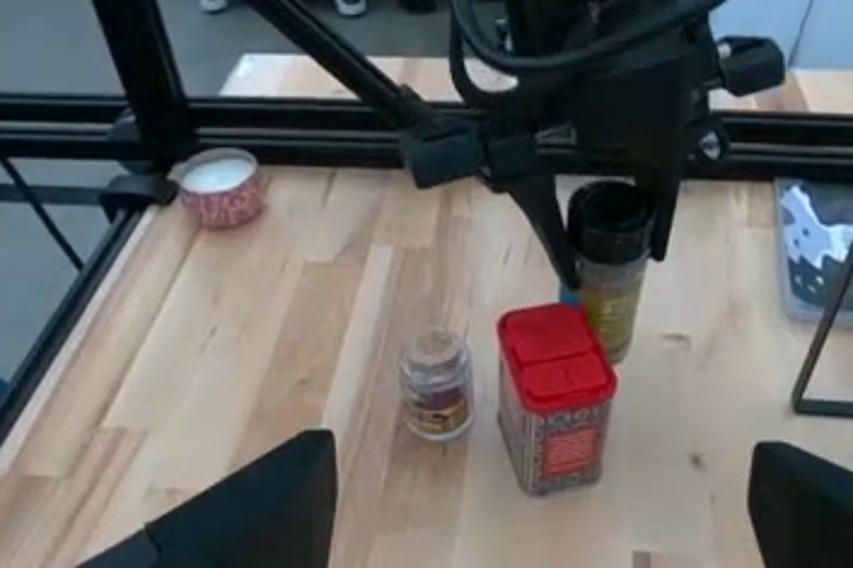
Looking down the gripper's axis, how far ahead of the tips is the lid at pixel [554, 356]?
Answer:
around 26.2 centimetres
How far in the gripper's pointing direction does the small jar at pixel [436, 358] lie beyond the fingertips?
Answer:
around 28.9 centimetres
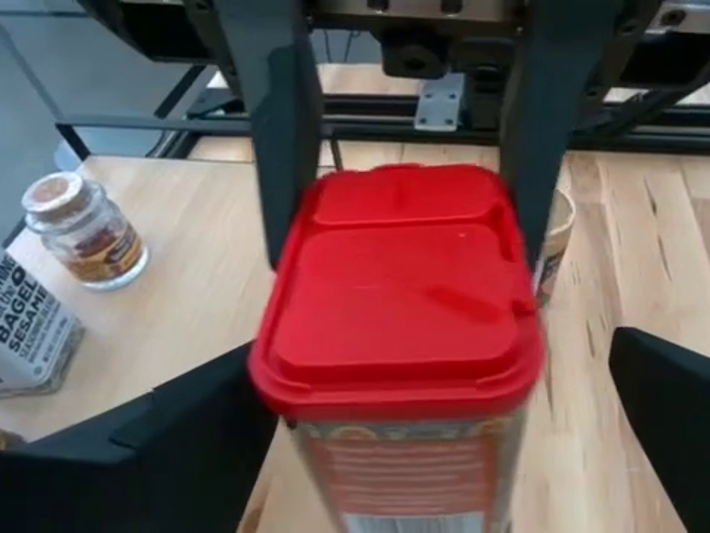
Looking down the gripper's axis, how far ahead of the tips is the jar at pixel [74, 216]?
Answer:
around 13.7 centimetres
